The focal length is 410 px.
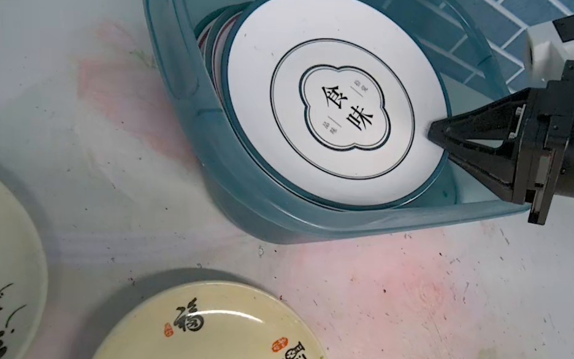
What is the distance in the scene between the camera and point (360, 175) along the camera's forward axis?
1.010 ft

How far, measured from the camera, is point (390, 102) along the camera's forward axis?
0.350 metres

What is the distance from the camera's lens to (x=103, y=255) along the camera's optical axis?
0.873 ft

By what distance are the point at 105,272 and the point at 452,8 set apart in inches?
17.08

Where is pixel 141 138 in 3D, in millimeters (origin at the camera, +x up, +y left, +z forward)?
(22, 97, 319)

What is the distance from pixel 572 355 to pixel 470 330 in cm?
18.6

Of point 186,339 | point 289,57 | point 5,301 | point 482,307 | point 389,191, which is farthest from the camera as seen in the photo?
point 482,307

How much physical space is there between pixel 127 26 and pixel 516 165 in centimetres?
29.9

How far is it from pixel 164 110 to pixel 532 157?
26.1 centimetres

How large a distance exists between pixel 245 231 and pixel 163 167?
0.225ft

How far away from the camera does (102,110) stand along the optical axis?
1.036 ft

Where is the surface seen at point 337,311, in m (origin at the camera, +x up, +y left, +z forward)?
(-0.100, -0.041, 0.317)

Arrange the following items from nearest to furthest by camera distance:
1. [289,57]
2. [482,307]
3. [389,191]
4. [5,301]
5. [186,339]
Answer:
[5,301] < [186,339] < [389,191] < [289,57] < [482,307]

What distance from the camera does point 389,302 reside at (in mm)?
344

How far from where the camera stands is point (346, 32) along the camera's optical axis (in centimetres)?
36.6

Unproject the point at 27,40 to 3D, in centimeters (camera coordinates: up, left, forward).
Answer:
(7.7, 15.9, 31.8)

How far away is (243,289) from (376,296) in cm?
12.6

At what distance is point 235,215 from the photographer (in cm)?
30.6

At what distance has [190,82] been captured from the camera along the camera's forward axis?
0.841ft

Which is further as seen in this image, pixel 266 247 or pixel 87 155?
pixel 266 247

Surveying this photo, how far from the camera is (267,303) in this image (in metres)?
0.282

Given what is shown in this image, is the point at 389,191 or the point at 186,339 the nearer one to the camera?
the point at 186,339
